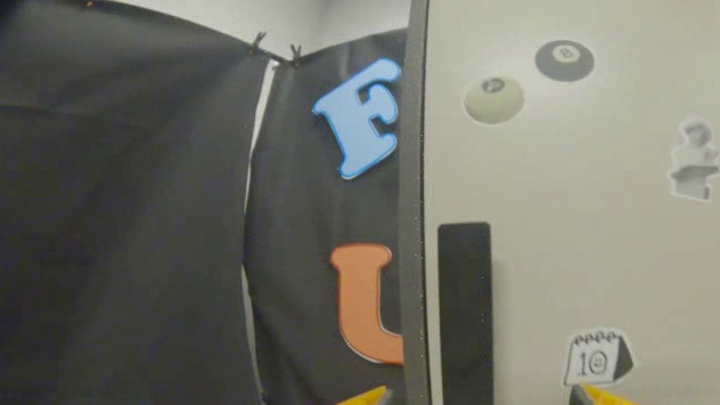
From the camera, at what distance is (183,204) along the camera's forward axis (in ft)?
3.262

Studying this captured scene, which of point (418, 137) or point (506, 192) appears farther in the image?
point (418, 137)

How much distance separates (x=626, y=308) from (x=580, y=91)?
0.541 ft

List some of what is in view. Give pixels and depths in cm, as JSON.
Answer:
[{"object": "shoe cabinet", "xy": [698, 289], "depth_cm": 14.0}, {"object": "tall black handle", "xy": [465, 331], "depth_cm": 20.7}]

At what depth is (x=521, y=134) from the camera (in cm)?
22.5

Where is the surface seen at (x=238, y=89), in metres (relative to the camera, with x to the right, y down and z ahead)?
(-0.435, -0.443, 1.184)

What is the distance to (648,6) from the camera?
19.1 cm

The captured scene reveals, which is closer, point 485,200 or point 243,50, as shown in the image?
point 485,200

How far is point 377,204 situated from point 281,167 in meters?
0.385

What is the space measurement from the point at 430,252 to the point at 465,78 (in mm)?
150

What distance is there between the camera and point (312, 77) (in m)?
1.230

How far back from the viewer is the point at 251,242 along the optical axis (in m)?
1.131

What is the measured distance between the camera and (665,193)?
165 millimetres

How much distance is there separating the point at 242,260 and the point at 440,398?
1.009 meters

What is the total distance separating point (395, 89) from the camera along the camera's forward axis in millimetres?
1005

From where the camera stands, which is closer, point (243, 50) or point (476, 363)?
point (476, 363)

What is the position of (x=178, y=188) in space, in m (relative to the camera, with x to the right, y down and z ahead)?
(-0.531, -0.064, 0.990)

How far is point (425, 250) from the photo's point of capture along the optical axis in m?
0.239
